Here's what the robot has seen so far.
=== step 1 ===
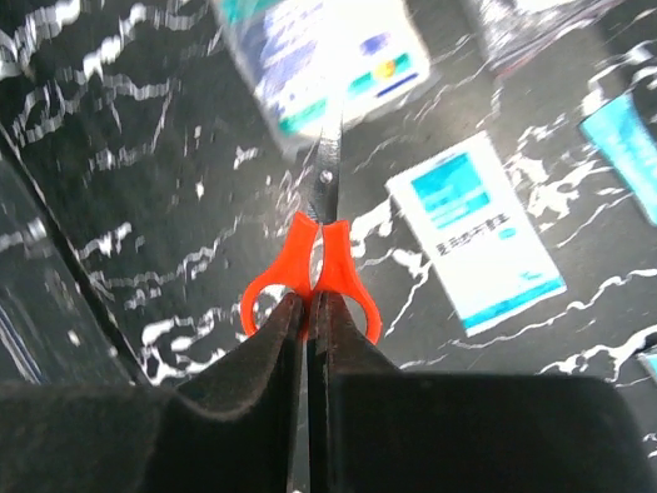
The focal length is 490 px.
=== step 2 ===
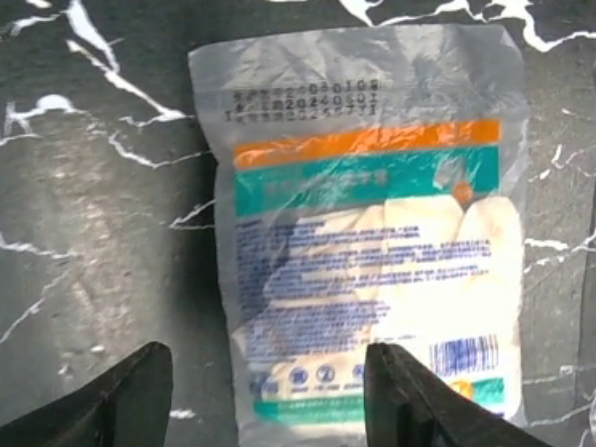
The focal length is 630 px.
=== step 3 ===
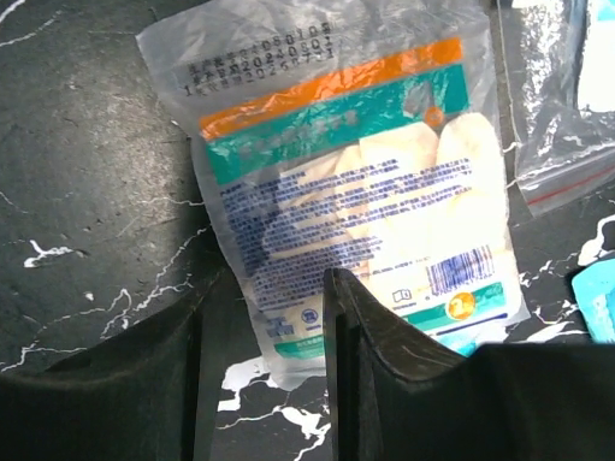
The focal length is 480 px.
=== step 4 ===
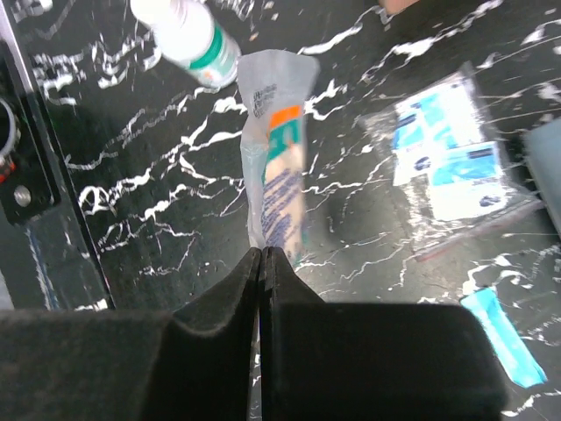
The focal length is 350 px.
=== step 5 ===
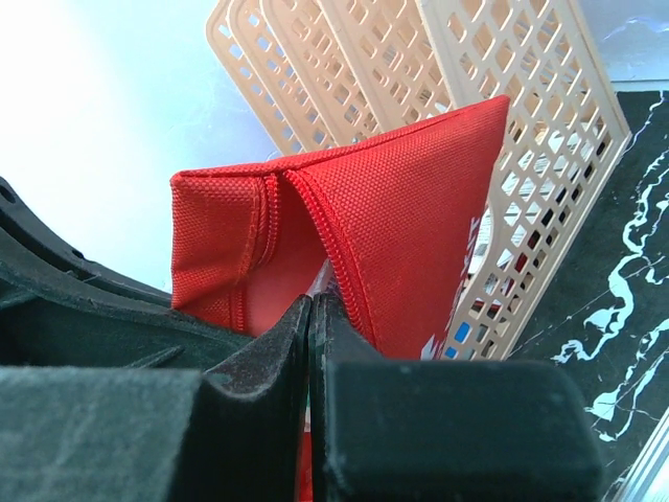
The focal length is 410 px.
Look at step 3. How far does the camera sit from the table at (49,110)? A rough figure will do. ~135 mm
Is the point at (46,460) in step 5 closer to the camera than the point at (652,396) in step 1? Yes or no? Yes
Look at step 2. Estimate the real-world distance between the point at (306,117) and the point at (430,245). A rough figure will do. ~54 mm
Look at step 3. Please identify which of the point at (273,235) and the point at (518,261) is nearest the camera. The point at (273,235)
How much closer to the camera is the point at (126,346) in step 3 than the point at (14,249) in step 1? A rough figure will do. 245 mm
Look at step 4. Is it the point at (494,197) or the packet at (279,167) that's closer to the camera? The packet at (279,167)
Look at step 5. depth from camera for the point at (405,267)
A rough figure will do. ~139 mm
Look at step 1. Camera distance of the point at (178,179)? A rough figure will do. ~298 mm
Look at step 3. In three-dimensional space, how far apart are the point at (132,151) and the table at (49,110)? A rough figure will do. ~25 mm
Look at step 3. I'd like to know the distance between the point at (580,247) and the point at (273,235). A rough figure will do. ~115 mm
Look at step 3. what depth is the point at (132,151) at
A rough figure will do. ~142 mm
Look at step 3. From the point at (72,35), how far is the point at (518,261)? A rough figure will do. ~163 mm
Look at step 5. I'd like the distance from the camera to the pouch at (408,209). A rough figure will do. ~134 mm
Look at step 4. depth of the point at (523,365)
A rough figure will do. ~251 mm
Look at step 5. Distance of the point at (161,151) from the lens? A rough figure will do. ~507 mm
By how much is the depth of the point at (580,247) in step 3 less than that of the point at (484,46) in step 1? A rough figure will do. 81 mm
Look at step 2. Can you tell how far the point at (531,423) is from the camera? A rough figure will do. ~215 mm
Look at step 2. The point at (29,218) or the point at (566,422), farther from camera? The point at (566,422)
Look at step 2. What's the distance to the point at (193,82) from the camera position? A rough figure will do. ~185 mm
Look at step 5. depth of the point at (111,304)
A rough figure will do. ~134 mm
